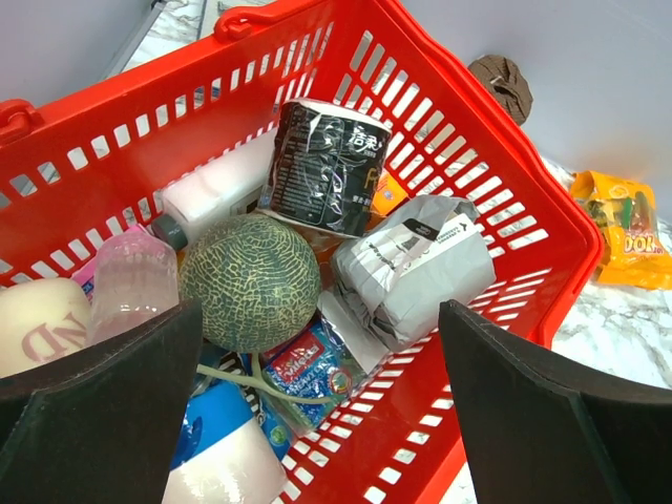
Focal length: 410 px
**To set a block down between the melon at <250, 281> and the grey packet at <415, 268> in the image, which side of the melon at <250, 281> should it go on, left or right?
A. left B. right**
B

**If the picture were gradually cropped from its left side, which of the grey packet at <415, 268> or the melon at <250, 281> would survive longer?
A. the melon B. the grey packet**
B

